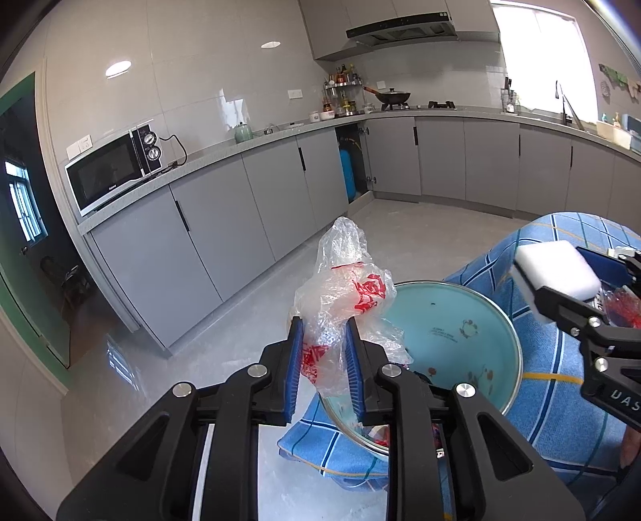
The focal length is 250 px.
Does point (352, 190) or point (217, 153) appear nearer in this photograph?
point (217, 153)

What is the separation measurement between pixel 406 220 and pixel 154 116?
190.9cm

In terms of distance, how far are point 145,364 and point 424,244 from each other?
1790mm

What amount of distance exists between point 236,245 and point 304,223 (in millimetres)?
503

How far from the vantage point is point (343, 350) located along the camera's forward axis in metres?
0.11

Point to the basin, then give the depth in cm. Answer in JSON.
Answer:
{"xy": [453, 333], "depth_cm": 30.9}

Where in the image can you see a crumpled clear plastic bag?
(345,305)

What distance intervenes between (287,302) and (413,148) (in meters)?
1.50

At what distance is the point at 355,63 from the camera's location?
6.450 ft

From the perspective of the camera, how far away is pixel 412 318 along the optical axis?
0.33 metres

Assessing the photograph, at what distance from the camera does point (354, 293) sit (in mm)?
121

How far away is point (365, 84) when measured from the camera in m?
2.06

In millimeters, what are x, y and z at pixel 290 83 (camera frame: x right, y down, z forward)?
(-277, -1620, 1788)

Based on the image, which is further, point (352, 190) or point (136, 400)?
point (352, 190)

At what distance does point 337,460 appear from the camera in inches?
12.41

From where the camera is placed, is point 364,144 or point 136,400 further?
point 364,144

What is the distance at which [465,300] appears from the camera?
27.4 centimetres

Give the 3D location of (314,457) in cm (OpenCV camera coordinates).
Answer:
(-1.2, 33.7, 33.2)

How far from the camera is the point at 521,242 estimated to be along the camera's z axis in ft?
0.99

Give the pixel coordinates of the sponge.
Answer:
[557, 273]
